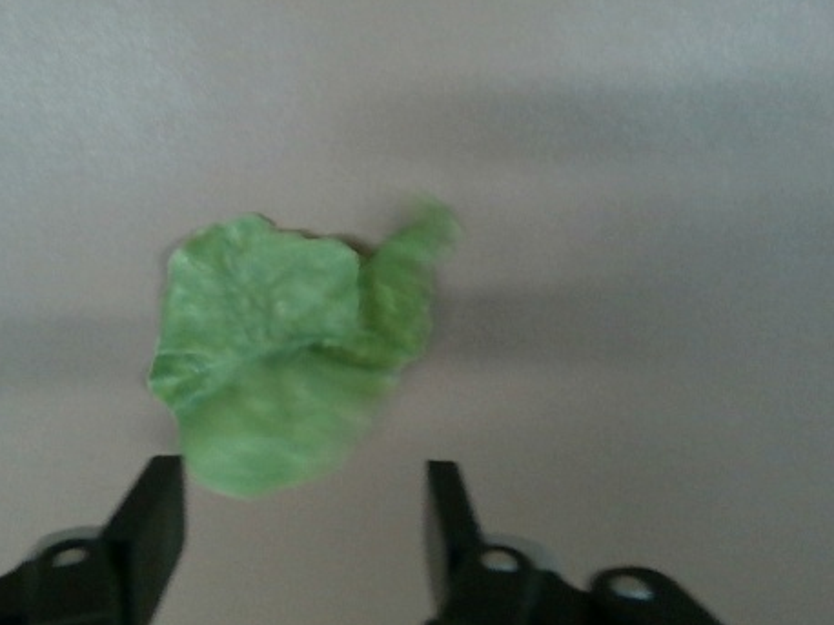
Prompt: open gripper how much for the wrinkly green lettuce leaf at <288, 352>?
Response: 115 millimetres

Prompt: Checking: how far is the wrinkly green lettuce leaf at <288, 352> from my camera right now?
Response: 300 millimetres

